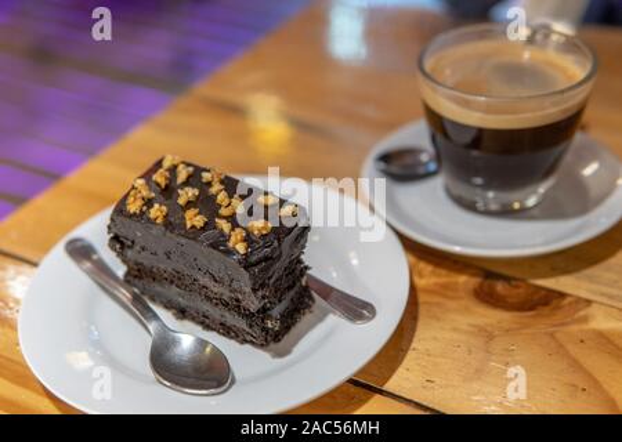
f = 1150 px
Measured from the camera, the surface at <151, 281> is 57 cm away.
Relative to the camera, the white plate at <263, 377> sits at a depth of 52 cm.
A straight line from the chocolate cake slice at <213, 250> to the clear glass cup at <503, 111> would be 17 cm long.
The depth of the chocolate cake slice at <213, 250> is 52 cm.
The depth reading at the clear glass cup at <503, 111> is 58 cm.
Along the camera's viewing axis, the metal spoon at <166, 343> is 53 cm out.
